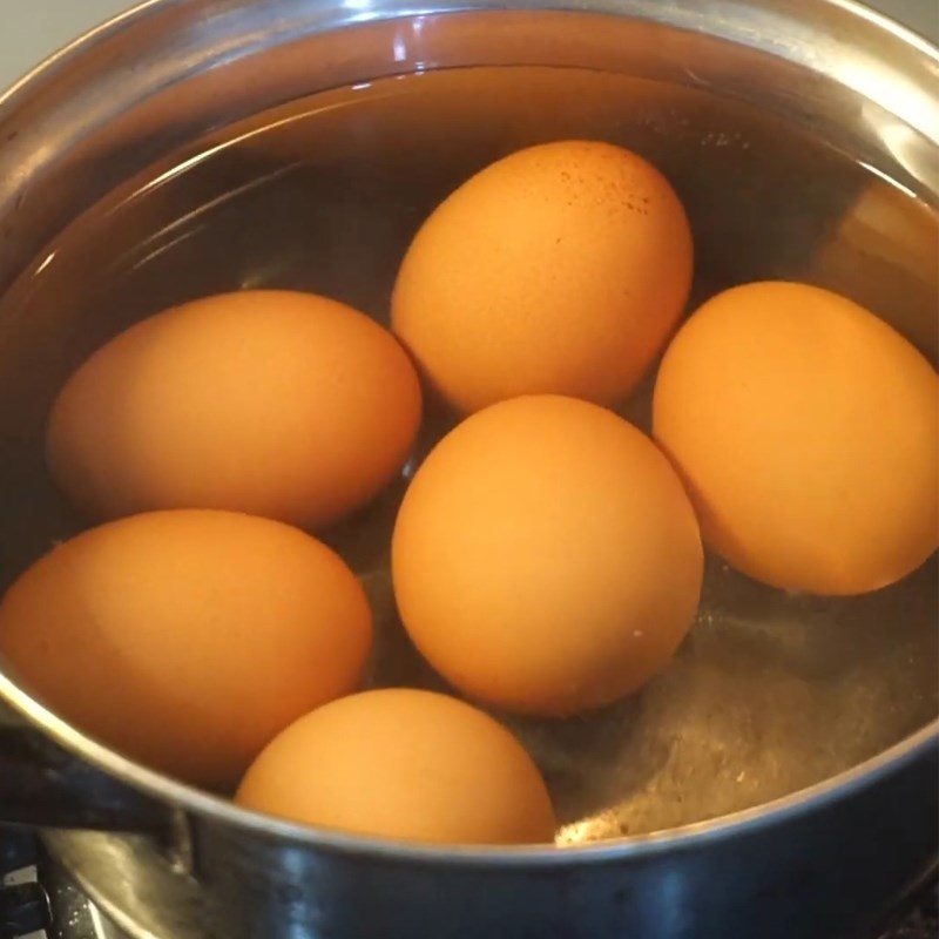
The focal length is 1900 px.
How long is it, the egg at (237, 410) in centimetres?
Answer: 5.7 cm
